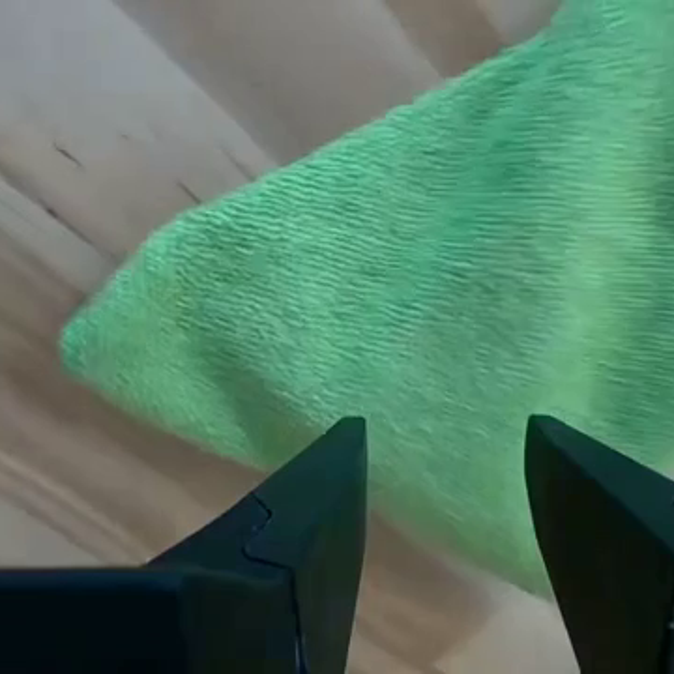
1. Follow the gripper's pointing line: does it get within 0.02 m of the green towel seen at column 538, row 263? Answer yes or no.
no
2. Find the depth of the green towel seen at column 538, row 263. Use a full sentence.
The z-distance from the camera to the green towel seen at column 538, row 263 is 0.142 m.
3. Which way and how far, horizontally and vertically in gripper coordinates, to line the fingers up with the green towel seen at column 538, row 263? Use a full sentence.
To line the gripper up with the green towel seen at column 538, row 263 in its own frame, it should move 0.022 m to the right and 0.022 m up.
